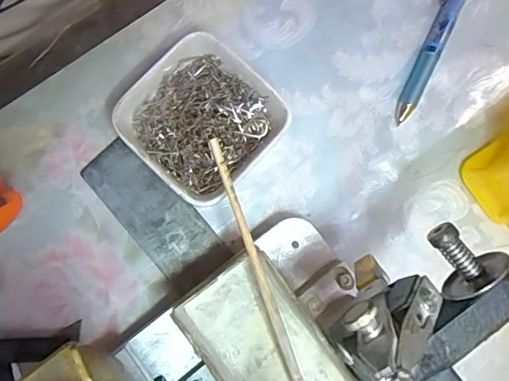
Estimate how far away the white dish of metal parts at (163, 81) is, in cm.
27.6
